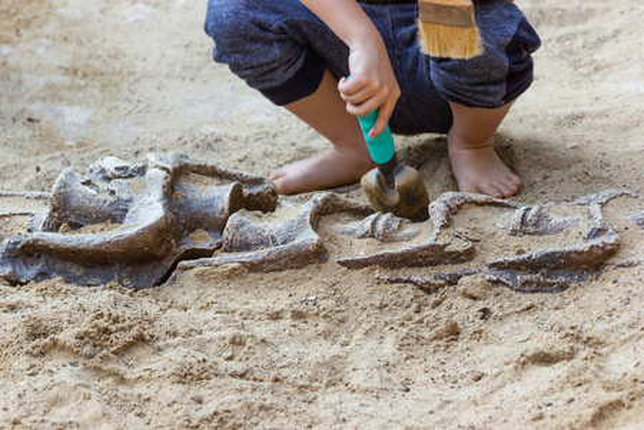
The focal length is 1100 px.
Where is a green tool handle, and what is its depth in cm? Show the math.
Pixel: (379, 141)
Opposite edges: (348, 76), (388, 161)
Apparent size = sqrt((388 - 348)^2 + (161 - 76)^2) = 94 px
True size ≈ 13.0 cm
Depth = focal length * true size / apparent size = 1100 * 13.0 / 94 = 152.1 cm
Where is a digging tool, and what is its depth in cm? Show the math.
Pixel: (392, 178)
Opposite edges: (361, 116), (412, 220)
Apparent size = sqrt((412 - 361)^2 + (220 - 116)^2) = 116 px
True size ≈ 16.7 cm
Depth = focal length * true size / apparent size = 1100 * 16.7 / 116 = 158.4 cm
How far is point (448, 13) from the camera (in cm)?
146.6
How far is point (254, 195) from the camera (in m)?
1.593
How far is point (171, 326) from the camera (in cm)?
139.2
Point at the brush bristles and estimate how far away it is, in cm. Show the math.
Pixel: (450, 40)
Opposite edges: (420, 36), (481, 46)
Apparent size = sqrt((481 - 420)^2 + (46 - 36)^2) = 62 px
True size ≈ 8.7 cm
Depth = focal length * true size / apparent size = 1100 * 8.7 / 62 = 154.4 cm
